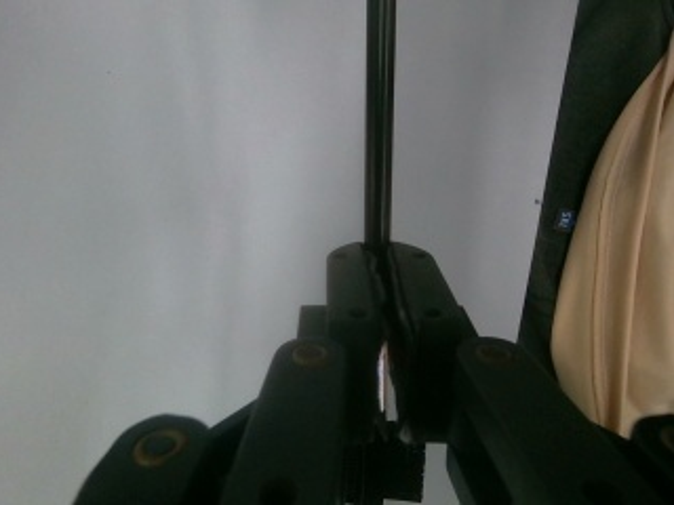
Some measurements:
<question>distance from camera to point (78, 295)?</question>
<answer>about 15.2 cm</answer>
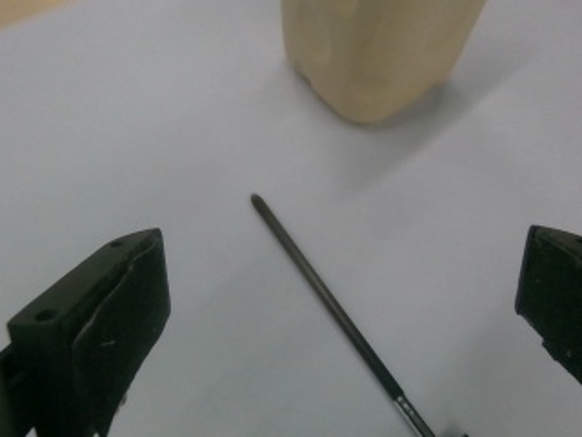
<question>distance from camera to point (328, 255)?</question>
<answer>about 19.0 cm</answer>
